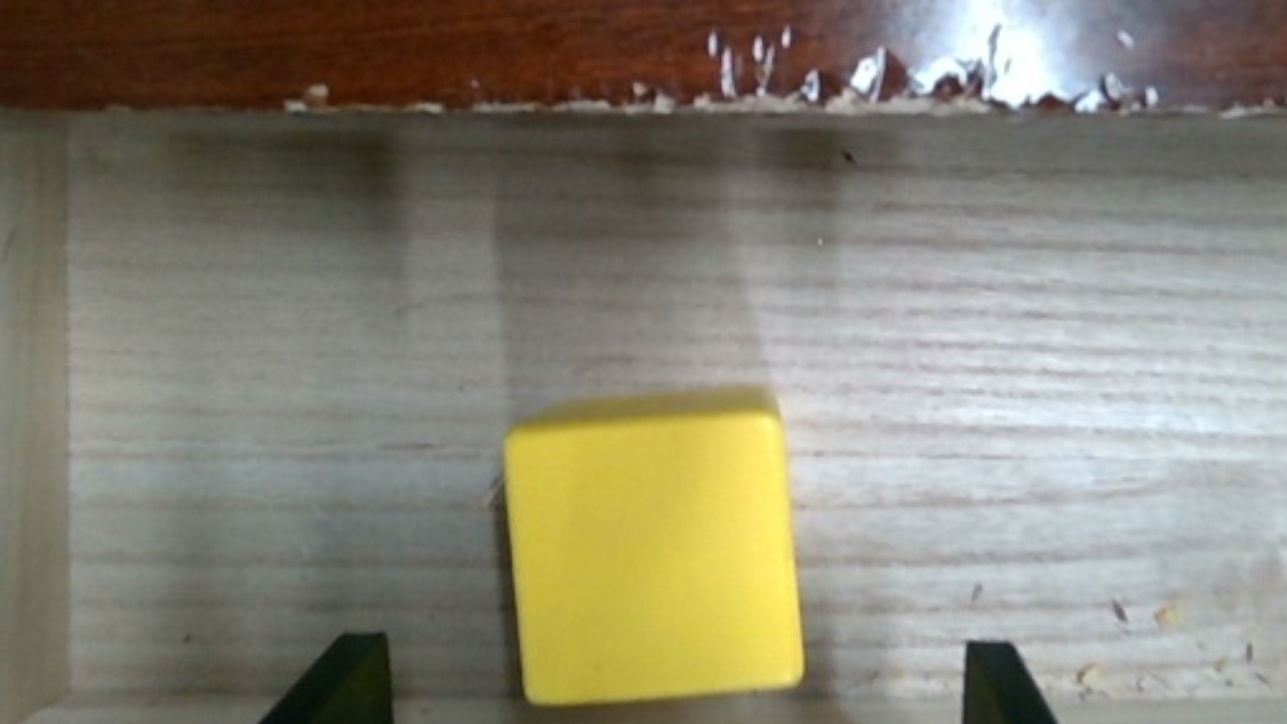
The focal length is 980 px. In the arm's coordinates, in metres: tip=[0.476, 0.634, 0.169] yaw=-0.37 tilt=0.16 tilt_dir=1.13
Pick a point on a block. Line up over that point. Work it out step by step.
Block: at (657, 556)
Going straight down, the gripper lands at: (687, 654)
Gap right in the image ≈ -0.006 m
Gap up in the image ≈ 0.017 m
Image right, in the arm's axes = (cos(yaw), sin(yaw)) = (cos(-0.37), sin(-0.37)) = (0.932, -0.362)
Image up, in the arm's axes = (-sin(yaw), cos(yaw)) = (0.362, 0.932)
Move = gap right × image right + gap up × image up = -0.006 × (0.932, -0.362) + 0.017 × (0.362, 0.932) = (0.001, 0.018) m
Target = tip + move = (0.476, 0.634) + (0.001, 0.018) = (0.477, 0.652) m
Length of the move = √(0.001² + 0.018²) = 0.018 m
Already lined up (within 0.02 m)? 0.018 < 0.02, so yes
